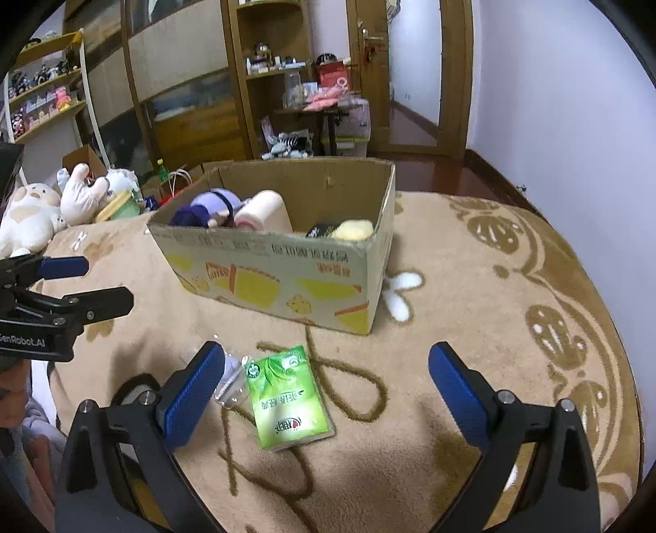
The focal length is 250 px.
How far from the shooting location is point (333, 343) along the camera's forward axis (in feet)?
0.748

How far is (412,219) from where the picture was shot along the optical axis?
348mm

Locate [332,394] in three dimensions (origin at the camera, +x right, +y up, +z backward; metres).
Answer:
(0.005, -0.101, -0.192)

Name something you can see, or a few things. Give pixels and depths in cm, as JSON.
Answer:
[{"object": "green tissue pack", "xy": [287, 400], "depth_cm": 16.3}]

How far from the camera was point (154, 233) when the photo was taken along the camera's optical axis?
22.2 centimetres

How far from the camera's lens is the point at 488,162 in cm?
145.3

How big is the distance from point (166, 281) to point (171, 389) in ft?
0.989

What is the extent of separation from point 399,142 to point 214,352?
2079 millimetres

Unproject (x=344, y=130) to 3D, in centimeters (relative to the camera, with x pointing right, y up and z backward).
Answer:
(10.1, 82.0, -130.0)

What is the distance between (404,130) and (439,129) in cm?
32.8

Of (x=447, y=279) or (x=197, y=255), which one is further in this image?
(x=447, y=279)

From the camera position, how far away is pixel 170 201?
9.80 inches

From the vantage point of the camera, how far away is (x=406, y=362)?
0.673 feet

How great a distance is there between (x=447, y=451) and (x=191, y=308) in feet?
0.997

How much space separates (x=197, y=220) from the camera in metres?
0.233

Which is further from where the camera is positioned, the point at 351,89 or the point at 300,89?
the point at 351,89

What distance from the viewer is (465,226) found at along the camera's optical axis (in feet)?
1.082

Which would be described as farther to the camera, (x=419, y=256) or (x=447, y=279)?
(x=419, y=256)
